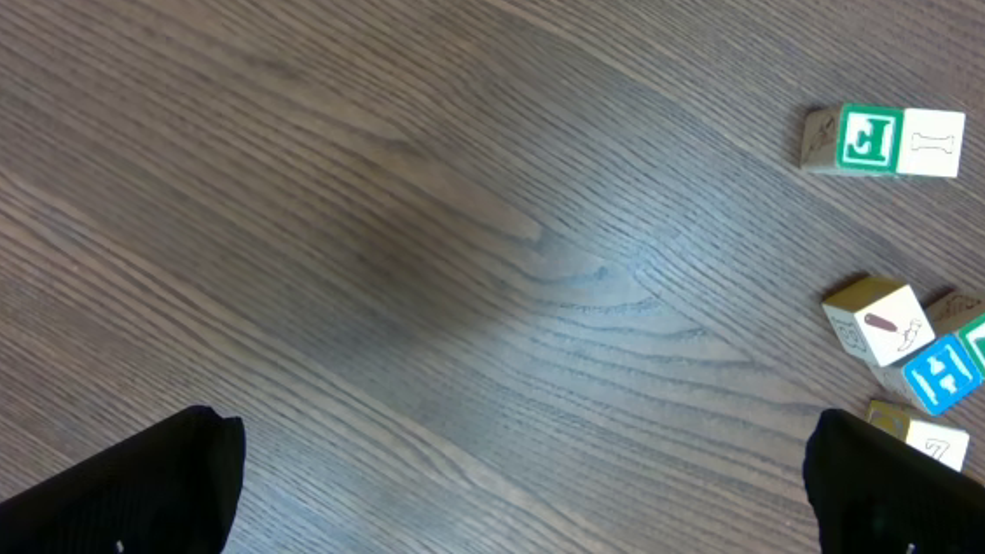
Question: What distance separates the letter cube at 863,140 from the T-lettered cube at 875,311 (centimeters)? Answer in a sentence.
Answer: The segment joining the letter cube at 863,140 and the T-lettered cube at 875,311 has a length of 8.2cm.

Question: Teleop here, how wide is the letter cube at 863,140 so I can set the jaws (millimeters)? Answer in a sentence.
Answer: A gripper closing on the letter cube at 863,140 needs an opening of about 30mm.

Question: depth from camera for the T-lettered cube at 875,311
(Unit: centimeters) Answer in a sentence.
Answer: From where the picture was taken, the T-lettered cube at 875,311 is about 27.0cm away.

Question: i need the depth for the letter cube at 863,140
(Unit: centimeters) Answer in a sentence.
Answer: The distance from the camera to the letter cube at 863,140 is 26.3cm.

